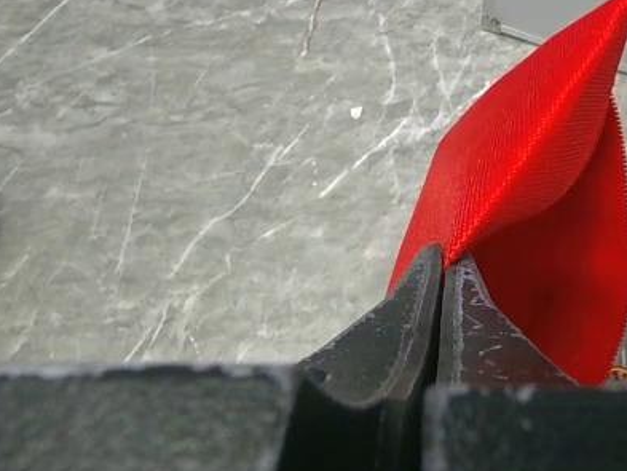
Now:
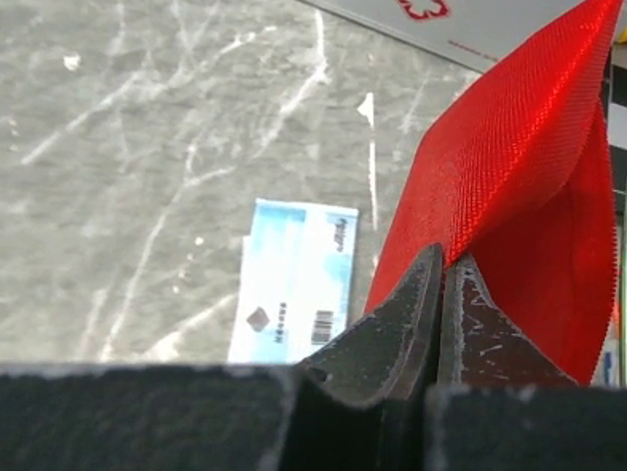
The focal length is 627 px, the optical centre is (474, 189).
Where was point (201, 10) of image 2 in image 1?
[456, 61]
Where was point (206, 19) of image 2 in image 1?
[460, 69]
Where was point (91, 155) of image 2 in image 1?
[371, 189]
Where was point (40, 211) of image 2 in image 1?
[333, 236]
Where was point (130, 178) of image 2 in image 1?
[401, 208]
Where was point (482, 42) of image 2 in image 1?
out of view
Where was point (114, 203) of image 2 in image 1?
[388, 230]
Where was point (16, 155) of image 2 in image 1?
[316, 190]
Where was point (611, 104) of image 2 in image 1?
out of view
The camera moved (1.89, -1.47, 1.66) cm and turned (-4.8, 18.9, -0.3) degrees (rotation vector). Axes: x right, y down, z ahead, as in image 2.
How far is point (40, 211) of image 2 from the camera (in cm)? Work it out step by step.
Match in image 1: (333, 236)
Lens distortion: too large to triangulate
Estimated depth ≈ 33.2 cm
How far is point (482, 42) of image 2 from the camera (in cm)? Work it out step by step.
Match in image 1: out of view, so can't triangulate
Estimated depth ≈ 42.8 cm
